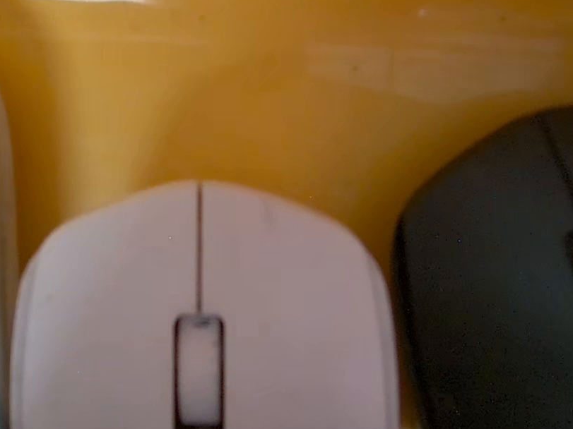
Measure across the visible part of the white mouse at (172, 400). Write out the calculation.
Physical span ≈ 6.2 cm
Edge pixels: (12, 400), (397, 400)
Apparent span = 397 - 12 = 385 px
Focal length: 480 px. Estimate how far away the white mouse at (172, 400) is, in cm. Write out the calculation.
Depth = focal length * physical span / apparent span = 480 * 6.2 / 385 = 7.7 cm
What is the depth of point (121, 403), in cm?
7.5
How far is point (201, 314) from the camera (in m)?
0.08
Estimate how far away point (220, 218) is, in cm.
7.8
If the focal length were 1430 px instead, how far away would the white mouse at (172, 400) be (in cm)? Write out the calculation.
Depth = focal length * physical span / apparent span = 1430 * 6.2 / 385 = 23.0 cm
